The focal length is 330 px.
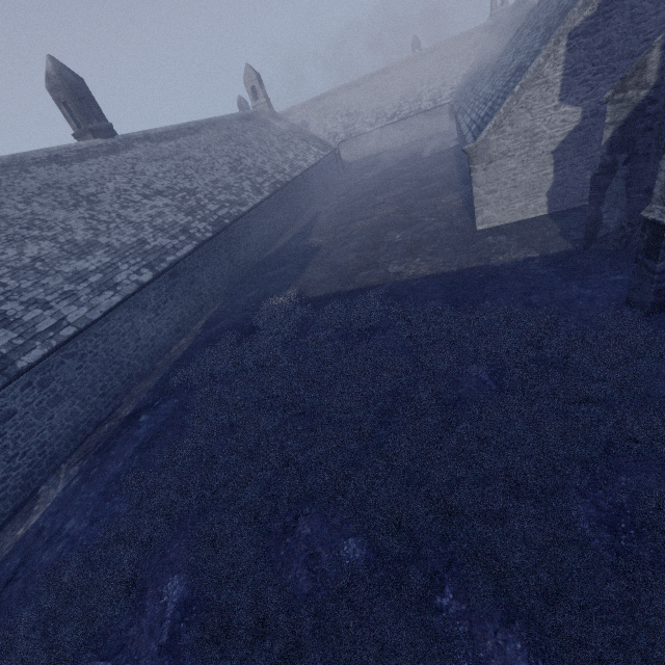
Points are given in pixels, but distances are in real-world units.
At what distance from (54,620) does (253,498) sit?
4161mm

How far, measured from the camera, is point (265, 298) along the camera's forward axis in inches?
615

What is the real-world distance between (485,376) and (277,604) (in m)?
5.85

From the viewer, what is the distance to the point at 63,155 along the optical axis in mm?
17156

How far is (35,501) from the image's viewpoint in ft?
29.8

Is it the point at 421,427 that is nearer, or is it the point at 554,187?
the point at 421,427

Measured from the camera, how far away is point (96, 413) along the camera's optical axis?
11.3m

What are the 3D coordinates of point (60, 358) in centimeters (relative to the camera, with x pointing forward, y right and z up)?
(1050, -858, -84)

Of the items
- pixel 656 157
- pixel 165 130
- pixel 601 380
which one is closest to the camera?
pixel 601 380

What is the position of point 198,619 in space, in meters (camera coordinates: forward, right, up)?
(4.95, -1.99, -4.28)

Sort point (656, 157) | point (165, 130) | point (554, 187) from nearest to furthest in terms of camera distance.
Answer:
point (656, 157), point (554, 187), point (165, 130)

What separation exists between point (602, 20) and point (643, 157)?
17.1ft

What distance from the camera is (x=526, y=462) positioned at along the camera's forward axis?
5.47m

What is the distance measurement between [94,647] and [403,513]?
216 inches

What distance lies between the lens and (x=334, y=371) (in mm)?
9008

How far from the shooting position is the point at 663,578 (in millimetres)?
3771

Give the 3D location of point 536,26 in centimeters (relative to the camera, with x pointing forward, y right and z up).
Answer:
(1494, 917, 1375)

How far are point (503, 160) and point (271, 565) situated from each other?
1454 centimetres

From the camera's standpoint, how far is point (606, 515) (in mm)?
4746

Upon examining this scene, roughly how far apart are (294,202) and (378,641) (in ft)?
90.0

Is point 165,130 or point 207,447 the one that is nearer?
point 207,447

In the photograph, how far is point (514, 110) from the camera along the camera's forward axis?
11.6m
